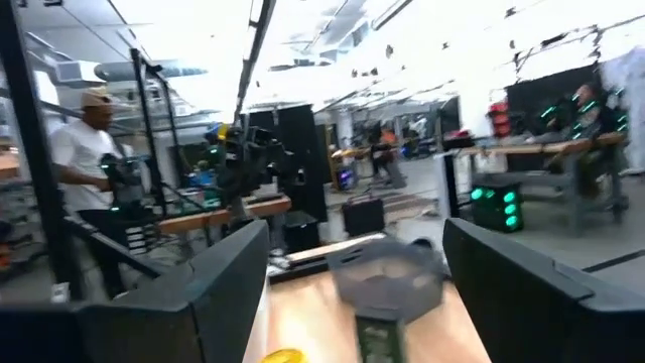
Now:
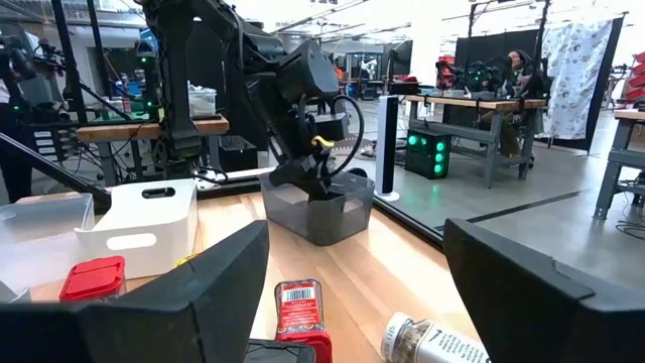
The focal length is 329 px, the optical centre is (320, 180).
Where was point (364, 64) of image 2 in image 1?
[413, 124]
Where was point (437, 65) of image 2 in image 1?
[489, 114]
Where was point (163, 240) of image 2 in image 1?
hidden
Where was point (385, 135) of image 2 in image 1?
[446, 193]
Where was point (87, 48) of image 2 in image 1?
[167, 148]
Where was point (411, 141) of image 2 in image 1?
[475, 196]
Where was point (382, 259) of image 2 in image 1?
[465, 339]
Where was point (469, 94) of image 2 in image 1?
[531, 138]
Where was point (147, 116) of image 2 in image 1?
[218, 203]
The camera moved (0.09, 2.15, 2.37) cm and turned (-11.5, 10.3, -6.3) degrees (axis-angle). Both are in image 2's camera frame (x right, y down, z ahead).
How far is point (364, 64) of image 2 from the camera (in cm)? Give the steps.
In image 1: (413, 124)
Lens distortion: small
Without the rotation = (413, 124) rotated by (11.5, -10.3, 6.3) degrees = (364, 64)
Parallax in x = 364 − 364 = 0 px, too small to triangulate
Depth by eye ≈ 498.1 cm
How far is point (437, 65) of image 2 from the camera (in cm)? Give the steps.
In image 1: (489, 114)
Lens distortion: small
Without the rotation = (489, 114) rotated by (11.5, -10.3, 6.3) degrees = (436, 65)
Parallax in x = 436 − 437 = -1 px, too small to triangulate
Depth by eye ≈ 360.0 cm
